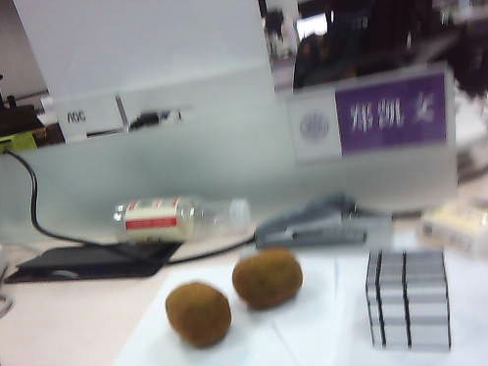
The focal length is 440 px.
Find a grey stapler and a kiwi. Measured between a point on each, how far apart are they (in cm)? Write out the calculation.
Grey stapler: pixel (332, 221), depth ≈ 53.0 cm
Kiwi: pixel (197, 307), depth ≈ 40.2 cm
Gap in the image plane ≈ 17.3 cm
Depth gap = 53.0 − 40.2 = 12.8 cm
Distance = √(gap in the image plane² + depth gap²) = √(17.3² + 12.8²) = 21.5 cm
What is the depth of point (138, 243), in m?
0.672
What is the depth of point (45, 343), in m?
0.492
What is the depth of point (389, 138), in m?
0.544
